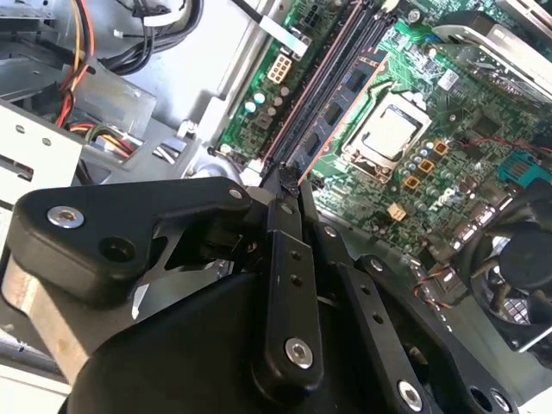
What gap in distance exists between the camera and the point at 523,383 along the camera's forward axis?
21.4 cm

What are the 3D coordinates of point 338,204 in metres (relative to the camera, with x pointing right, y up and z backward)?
(0.059, 0.001, -0.317)

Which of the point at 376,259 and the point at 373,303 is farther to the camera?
the point at 376,259

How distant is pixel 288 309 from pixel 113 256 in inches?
1.48

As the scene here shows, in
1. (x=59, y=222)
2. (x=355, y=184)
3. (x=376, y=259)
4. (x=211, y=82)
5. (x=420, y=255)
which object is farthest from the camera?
(x=420, y=255)

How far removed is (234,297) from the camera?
7.9 centimetres

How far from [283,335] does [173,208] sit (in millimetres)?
45

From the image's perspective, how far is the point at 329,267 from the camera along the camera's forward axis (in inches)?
4.12

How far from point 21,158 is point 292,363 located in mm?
143

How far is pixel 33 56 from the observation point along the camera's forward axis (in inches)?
8.59

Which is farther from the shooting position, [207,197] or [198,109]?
[198,109]

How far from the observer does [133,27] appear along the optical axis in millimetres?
259

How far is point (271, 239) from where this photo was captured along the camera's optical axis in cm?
10.1

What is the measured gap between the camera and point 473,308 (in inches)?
10.82

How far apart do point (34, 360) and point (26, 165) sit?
0.389 feet

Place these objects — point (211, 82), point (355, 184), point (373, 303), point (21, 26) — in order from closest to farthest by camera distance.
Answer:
1. point (373, 303)
2. point (21, 26)
3. point (211, 82)
4. point (355, 184)

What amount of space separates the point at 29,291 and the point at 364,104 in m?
0.26

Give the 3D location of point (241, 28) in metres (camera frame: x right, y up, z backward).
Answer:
(-0.026, 0.137, -0.261)

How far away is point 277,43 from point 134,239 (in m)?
0.22

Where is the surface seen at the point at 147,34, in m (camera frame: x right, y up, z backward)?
(-0.091, 0.123, -0.243)

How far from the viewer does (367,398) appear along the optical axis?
0.07 metres

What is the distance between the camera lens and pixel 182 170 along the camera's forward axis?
0.786 ft

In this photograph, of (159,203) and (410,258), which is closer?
(159,203)
